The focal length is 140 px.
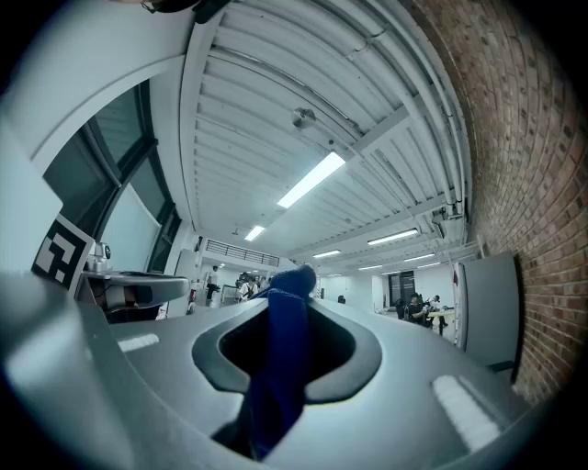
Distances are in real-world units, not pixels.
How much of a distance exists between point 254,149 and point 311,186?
0.85 metres

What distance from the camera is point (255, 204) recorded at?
106.18 inches

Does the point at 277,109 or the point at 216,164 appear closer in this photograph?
the point at 277,109

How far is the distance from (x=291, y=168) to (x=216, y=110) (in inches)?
45.18

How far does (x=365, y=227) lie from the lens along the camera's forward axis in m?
3.05

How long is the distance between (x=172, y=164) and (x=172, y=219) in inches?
78.66

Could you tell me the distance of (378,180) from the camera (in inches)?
70.03

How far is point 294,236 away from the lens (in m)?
4.10

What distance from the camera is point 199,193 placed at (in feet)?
7.98

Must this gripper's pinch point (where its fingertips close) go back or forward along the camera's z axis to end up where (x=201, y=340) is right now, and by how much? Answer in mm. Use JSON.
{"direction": "back", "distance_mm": 56}

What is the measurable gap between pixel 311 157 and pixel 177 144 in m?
1.69

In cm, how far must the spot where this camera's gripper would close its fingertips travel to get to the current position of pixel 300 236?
395.9

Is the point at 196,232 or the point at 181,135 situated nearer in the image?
the point at 181,135

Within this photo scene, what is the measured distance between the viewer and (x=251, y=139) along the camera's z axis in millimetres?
1404

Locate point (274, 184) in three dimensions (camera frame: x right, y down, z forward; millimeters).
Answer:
(-293, -737, 2118)

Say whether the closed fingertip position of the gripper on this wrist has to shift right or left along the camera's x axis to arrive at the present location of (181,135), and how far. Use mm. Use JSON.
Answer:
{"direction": "left", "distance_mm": 1288}

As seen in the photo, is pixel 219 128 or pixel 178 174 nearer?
pixel 219 128

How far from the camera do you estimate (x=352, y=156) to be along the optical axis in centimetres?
131.5

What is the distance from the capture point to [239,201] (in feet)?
8.67

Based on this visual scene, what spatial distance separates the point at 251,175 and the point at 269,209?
97.4 centimetres

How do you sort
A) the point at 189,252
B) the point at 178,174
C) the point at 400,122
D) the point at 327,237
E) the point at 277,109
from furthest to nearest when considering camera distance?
1. the point at 327,237
2. the point at 189,252
3. the point at 178,174
4. the point at 277,109
5. the point at 400,122

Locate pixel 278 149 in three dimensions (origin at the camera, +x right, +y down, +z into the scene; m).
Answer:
(-0.167, -0.984, 1.525)

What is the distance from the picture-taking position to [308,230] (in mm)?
3633

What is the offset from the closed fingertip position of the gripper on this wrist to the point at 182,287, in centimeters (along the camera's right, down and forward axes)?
(-14.5, 2.6, 4.5)

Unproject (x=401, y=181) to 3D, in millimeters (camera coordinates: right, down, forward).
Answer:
(1652, -742, 1700)

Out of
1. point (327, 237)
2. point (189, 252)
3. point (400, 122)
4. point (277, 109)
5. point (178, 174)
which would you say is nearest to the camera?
point (400, 122)

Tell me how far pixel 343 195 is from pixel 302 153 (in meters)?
1.02
